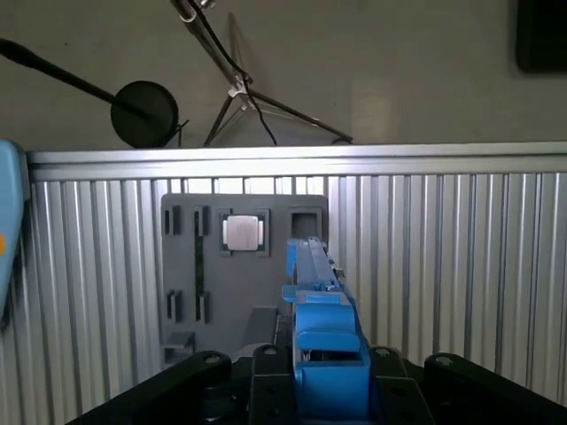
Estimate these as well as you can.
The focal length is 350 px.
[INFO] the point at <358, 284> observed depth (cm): 44.4
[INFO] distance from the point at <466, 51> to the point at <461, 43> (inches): 1.3
